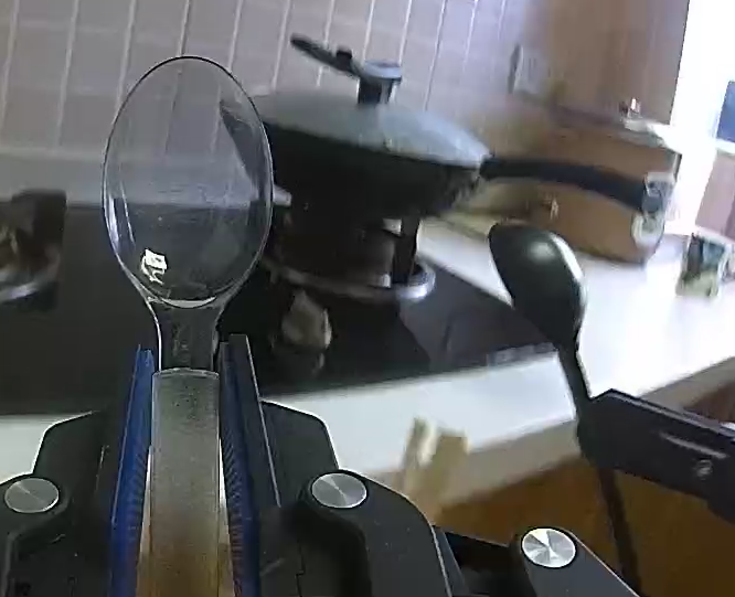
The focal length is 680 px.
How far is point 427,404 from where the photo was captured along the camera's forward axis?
50.3 centimetres

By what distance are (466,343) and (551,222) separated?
23.85 inches

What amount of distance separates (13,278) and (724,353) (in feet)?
2.69

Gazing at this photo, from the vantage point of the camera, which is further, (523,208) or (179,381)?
(523,208)

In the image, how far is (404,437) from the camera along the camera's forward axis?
449 mm

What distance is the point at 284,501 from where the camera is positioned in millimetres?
82

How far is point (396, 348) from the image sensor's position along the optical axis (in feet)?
1.89

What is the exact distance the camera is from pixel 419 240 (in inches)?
37.41

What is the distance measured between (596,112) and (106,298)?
3.059ft

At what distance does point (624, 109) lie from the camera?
3.754 feet

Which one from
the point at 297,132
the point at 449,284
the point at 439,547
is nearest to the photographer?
the point at 439,547

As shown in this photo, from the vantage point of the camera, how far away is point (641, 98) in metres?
1.32

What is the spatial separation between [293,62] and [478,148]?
0.39 metres

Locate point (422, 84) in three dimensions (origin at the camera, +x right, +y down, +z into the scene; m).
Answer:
(0.099, -0.345, 1.080)

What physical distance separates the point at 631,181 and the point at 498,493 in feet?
0.90

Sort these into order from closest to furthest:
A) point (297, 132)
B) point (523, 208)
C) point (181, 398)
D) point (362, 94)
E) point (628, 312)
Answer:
point (181, 398), point (297, 132), point (362, 94), point (628, 312), point (523, 208)

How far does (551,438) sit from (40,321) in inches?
15.90

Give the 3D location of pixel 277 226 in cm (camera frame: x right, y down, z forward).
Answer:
(-9.4, -7.5, 70.1)

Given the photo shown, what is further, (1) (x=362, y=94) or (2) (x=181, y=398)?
(1) (x=362, y=94)

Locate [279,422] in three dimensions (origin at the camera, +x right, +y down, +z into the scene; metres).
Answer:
(-0.012, 0.018, 0.098)

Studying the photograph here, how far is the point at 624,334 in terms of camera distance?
2.546ft

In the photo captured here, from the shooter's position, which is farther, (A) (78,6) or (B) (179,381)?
(A) (78,6)

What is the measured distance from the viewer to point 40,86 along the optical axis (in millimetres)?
720
